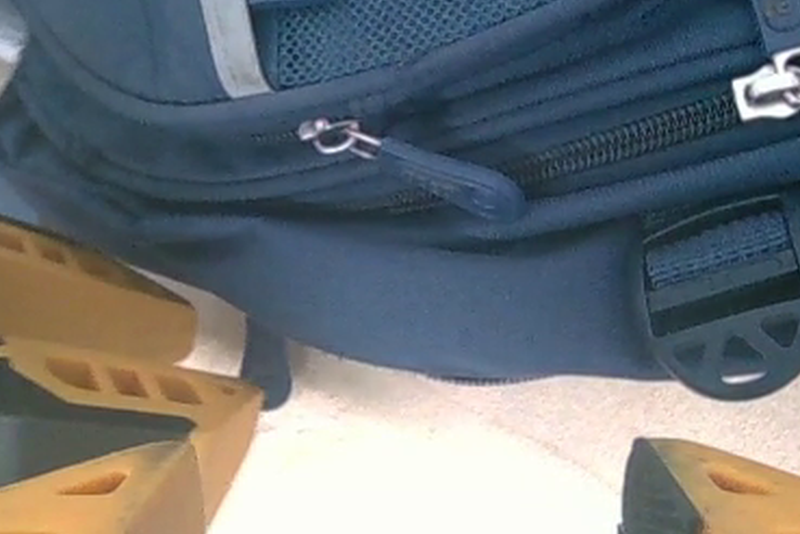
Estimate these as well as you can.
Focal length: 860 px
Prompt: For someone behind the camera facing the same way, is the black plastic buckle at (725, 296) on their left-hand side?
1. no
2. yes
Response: 1

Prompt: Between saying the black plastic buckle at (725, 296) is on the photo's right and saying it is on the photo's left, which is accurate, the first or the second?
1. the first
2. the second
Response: 1

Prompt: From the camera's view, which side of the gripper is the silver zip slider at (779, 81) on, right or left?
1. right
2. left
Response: 1

